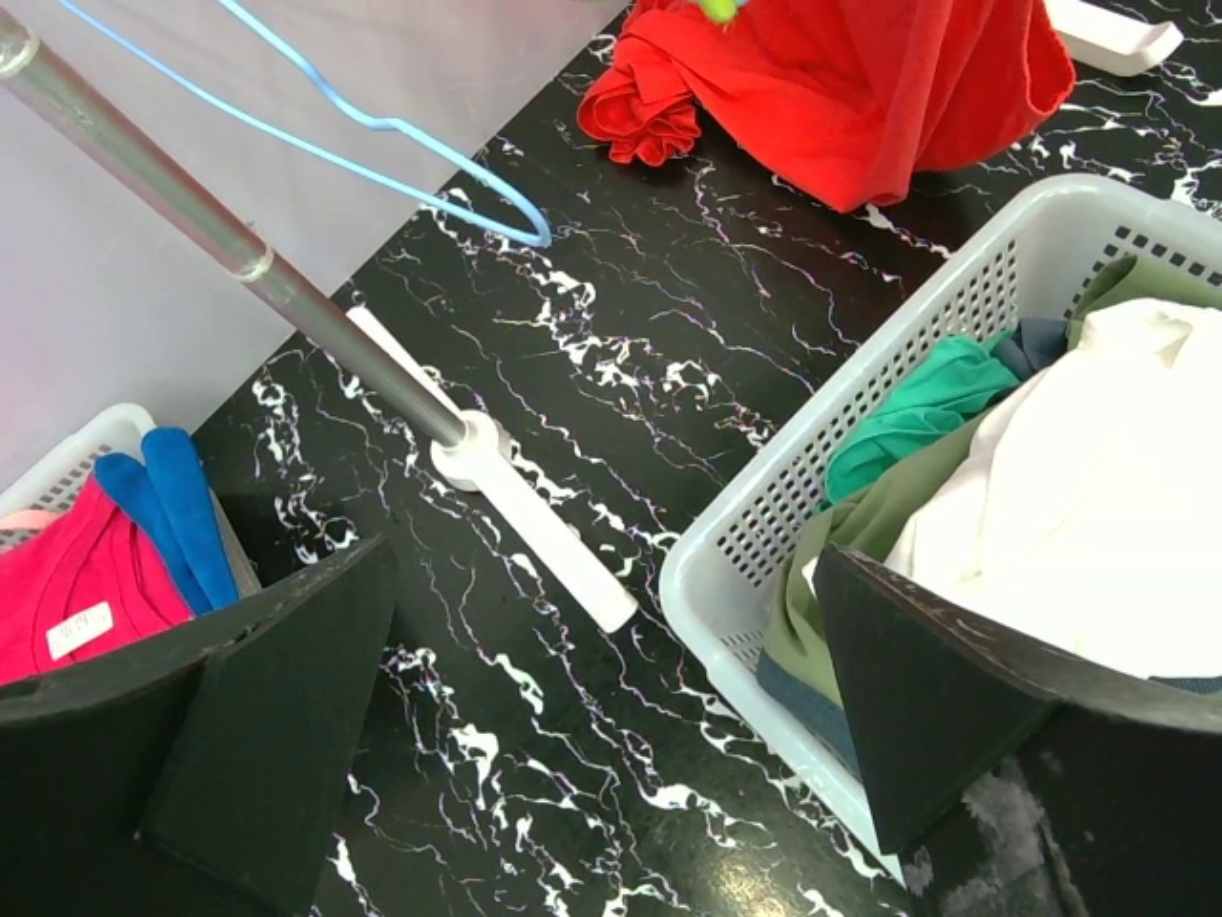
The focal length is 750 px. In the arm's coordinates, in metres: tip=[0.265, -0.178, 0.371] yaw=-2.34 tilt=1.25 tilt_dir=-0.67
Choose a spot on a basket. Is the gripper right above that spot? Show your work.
Basket: at (1028, 266)
Going straight down, the gripper lands at: (752, 678)
Error right in the picture ≈ 0.176 m
Error up in the picture ≈ 0.240 m
Picture right, in the arm's axes = (cos(yaw), sin(yaw)) = (cos(-2.34), sin(-2.34)) = (-0.696, -0.718)
Picture up, in the arm's axes = (-sin(yaw), cos(yaw)) = (0.718, -0.696)
Move = error right × picture right + error up × picture up = 0.176 × (-0.696, -0.718) + 0.240 × (0.718, -0.696) = (0.050, -0.293) m
New position = tip + move = (0.265, -0.178) + (0.050, -0.293) = (0.315, -0.471) m
Length of the move = √(0.050² + (-0.293)²) = 0.297 m
Lined up (within 0.02 m)? 0.297 ≥ 0.02, so no
